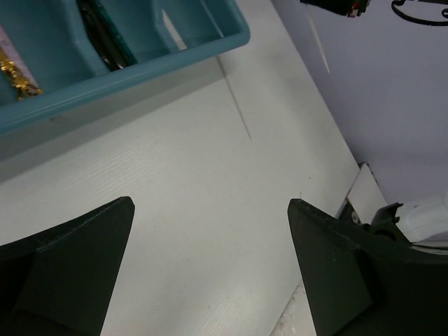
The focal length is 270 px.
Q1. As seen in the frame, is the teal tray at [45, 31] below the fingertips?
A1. No.

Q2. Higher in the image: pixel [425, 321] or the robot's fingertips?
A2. In the image, the robot's fingertips appear higher than pixel [425, 321].

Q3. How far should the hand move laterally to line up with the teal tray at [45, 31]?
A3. The sideways correction needed to align the end effector with the teal tray at [45, 31] is 19.5 centimetres to the left.

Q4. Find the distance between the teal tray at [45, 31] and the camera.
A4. Measured from the camera, the teal tray at [45, 31] is 30.7 centimetres away.

